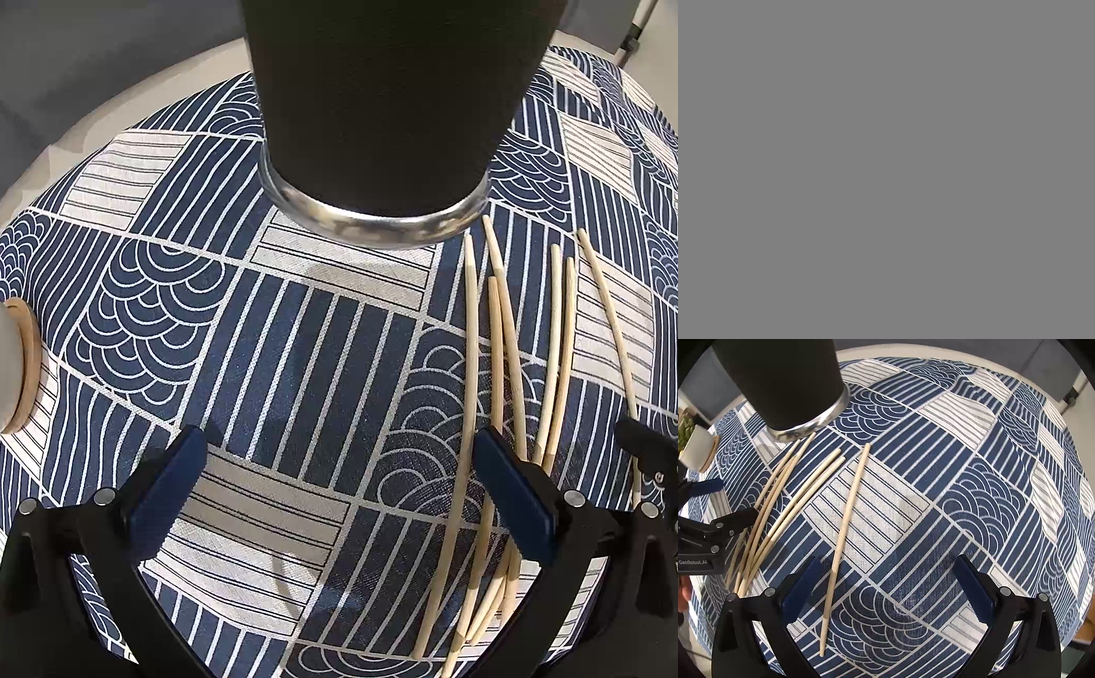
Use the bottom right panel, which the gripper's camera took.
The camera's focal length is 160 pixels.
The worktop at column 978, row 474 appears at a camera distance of 128 mm.
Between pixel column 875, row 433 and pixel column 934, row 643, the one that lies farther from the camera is pixel column 875, row 433.
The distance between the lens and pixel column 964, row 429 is 141 mm.
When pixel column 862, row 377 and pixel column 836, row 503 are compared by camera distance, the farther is pixel column 862, row 377.
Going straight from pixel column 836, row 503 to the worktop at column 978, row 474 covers 125 mm.
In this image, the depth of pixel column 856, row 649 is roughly 92 mm.
